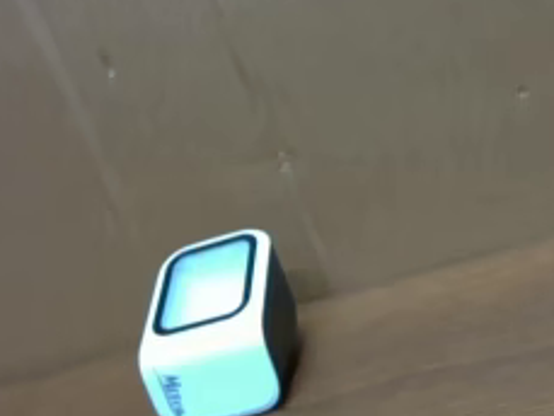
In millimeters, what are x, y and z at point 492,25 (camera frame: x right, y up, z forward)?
(155, 132, 563)

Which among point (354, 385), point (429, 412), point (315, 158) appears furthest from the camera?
point (315, 158)

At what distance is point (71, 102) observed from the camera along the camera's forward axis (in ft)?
2.164

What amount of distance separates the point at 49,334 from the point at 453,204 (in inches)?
15.08

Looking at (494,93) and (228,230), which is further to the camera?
(228,230)

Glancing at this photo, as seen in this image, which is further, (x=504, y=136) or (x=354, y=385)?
(x=504, y=136)

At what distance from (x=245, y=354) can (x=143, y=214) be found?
211mm

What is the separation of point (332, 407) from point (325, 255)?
0.186 metres

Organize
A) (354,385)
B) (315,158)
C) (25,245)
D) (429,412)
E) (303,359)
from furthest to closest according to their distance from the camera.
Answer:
(25,245) → (315,158) → (303,359) → (354,385) → (429,412)

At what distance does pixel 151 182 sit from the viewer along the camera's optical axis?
670mm

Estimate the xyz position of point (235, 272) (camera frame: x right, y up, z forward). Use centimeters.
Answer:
(-2.6, -4.5, 55.8)

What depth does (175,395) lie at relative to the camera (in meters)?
0.532

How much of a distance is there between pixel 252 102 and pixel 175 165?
0.279 feet

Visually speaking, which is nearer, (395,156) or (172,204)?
(395,156)

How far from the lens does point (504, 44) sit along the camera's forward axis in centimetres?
56.5

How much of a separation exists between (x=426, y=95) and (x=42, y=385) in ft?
1.382

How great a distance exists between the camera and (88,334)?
736 millimetres

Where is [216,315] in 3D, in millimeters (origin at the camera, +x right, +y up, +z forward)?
(-38, -72, 532)

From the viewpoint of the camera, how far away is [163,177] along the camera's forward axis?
66.5cm

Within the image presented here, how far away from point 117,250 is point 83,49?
16.5 cm

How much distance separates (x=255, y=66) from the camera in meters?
0.614

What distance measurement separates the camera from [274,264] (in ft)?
1.874

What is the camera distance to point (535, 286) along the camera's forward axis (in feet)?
1.751
